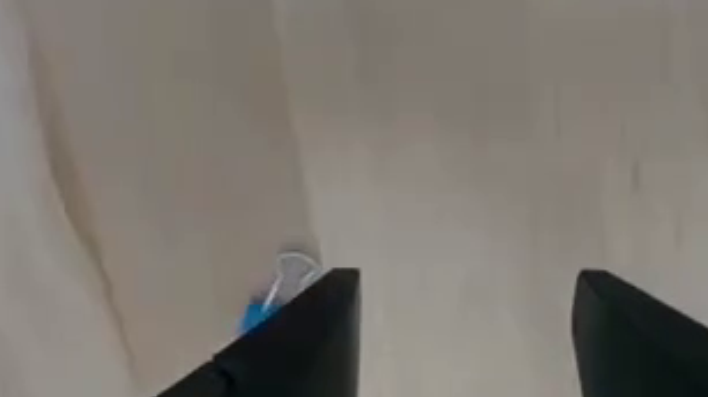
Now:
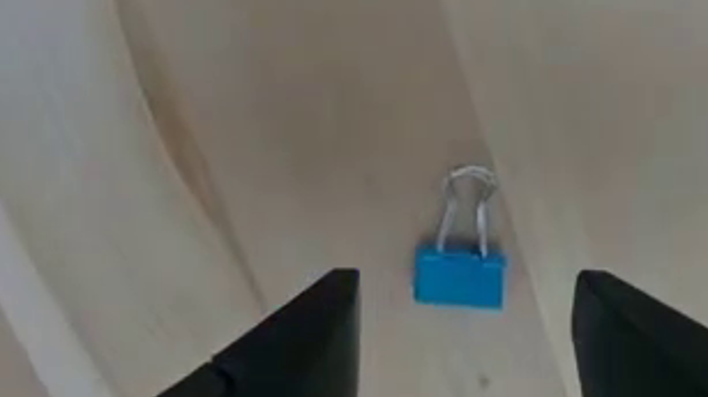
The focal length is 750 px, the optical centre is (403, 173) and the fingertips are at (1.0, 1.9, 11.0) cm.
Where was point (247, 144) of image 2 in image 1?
[127, 202]
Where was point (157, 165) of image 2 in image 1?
[49, 202]
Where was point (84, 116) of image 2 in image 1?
out of view
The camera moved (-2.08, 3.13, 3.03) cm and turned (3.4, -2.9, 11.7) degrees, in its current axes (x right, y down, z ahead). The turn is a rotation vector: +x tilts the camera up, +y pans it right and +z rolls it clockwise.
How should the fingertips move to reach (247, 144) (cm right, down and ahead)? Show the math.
In image 1: (127, 202)
Lens distortion: small
Corrected for the turn = (127, 202) rotated by (-3.4, 2.9, -11.7) degrees = (183, 297)
Disparity in y = 297 - 144 = 153 px
Pixels from centre = 297 - 173 = 124 px
Depth = (focal length * move down - pixels from centre * move ahead) / disparity = (750 * 3.13 - 124 * 3.03) / 153 = (2347.5 - 375.72) / 153 = 1971.78 / 153 = 12.9 cm
Right of the camera = (x - centre x) * depth / focal length = (247 - 403) * 12.9 / 750 = -2.7 cm
Down from the camera = (y - centre y) * depth / focal length = (144 - 173) * 12.9 / 750 = -0.5 cm
From the fingertips = (right, down, depth) - fingertips = (-2.7, -0.5, 12.9) - (1.0, 1.9, 11.0) = (-3.7, -2.4, 1.9) cm
Would closing now pinch that exact spot? no
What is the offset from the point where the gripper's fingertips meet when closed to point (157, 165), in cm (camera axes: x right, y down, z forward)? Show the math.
In image 1: (49, 202)
Lens distortion: small
Corrected for the turn = (49, 202) rotated by (-3.4, 2.9, -11.7) degrees = (109, 312)
Disparity in y = 312 - 165 = 147 px
Pixels from centre = 312 - 173 = 139 px
Depth = (focal length * move down - pixels from centre * move ahead) / disparity = (750 * 3.13 - 139 * 3.03) / 147 = (2347.5 - 421.17) / 147 = 1926.33 / 147 = 13.1 cm
Right of the camera = (x - centre x) * depth / focal length = (157 - 403) * 13.1 / 750 = -4.3 cm
Down from the camera = (y - centre y) * depth / focal length = (165 - 173) * 13.1 / 750 = -0.1 cm
From the fingertips = (right, down, depth) - fingertips = (-4.3, -0.1, 13.1) - (1.0, 1.9, 11.0) = (-5.3, -2.0, 2.1) cm
Would closing now pinch that exact spot? no
